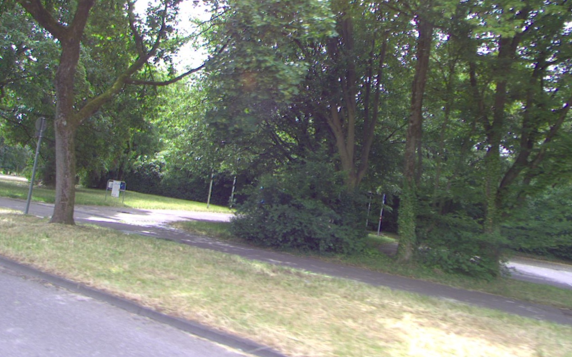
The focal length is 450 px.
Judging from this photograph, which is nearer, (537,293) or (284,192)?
(537,293)

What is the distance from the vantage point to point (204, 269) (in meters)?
8.26

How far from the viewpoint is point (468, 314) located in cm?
795

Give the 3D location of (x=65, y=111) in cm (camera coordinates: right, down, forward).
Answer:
(-522, -153, 1031)

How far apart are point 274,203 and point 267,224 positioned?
2.56ft

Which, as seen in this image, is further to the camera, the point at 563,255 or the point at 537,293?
the point at 563,255

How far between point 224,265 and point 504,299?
22.6 feet

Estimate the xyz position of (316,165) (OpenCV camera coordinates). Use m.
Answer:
(0.91, -0.37, 14.13)

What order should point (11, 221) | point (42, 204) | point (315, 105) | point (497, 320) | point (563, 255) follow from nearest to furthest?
point (497, 320) → point (11, 221) → point (315, 105) → point (42, 204) → point (563, 255)

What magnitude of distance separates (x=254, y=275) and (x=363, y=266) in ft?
18.9

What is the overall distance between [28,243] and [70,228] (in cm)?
224

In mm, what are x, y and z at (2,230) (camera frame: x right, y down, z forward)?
(-5824, 1017, 8755)

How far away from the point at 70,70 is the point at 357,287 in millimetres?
8015

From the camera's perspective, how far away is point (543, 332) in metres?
7.32

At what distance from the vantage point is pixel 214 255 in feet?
32.5

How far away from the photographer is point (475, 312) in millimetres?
8280

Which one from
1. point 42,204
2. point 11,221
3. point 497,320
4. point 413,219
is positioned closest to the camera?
point 497,320

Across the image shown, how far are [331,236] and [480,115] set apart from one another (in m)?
5.38

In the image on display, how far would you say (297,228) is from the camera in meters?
13.9

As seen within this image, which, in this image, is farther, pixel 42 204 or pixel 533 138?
pixel 42 204

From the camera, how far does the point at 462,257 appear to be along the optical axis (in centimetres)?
1350

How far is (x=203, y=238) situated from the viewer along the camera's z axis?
14746mm

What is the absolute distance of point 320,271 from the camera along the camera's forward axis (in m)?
11.0
